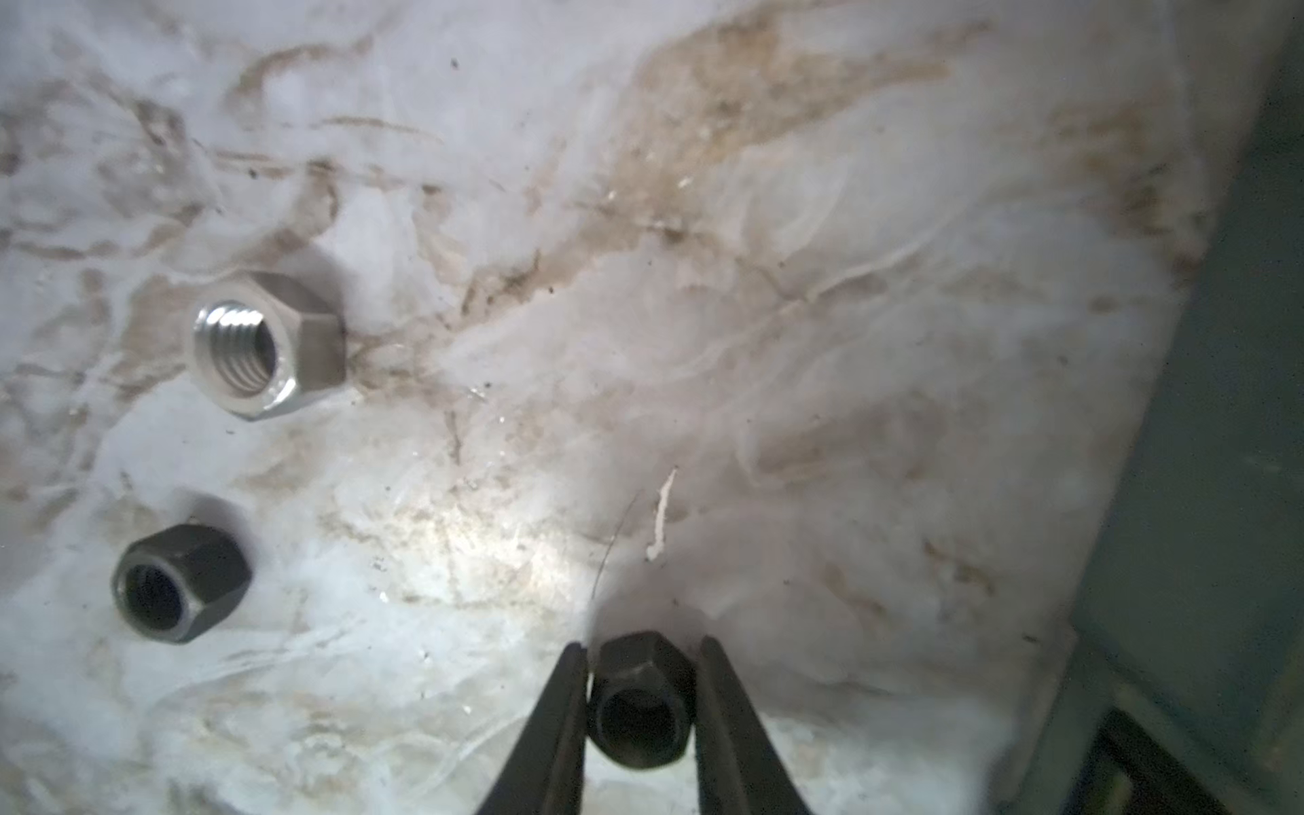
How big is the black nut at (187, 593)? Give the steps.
Real size ≈ 2.2 cm
Edges: (152, 535), (208, 628)
Size in the image = √((208 − 152)² + (628 − 535)²) = 109 px
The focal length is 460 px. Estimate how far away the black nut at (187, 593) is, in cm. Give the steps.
Depth = focal length × real size ÷ size in the image = 460 × 2.2 ÷ 109 = 9.3 cm
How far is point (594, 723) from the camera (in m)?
0.088
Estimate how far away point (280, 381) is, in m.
0.084
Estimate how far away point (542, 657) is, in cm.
10.2
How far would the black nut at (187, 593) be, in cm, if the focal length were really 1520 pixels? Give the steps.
Depth = focal length × real size ÷ size in the image = 1520 × 2.2 ÷ 109 = 30.7 cm
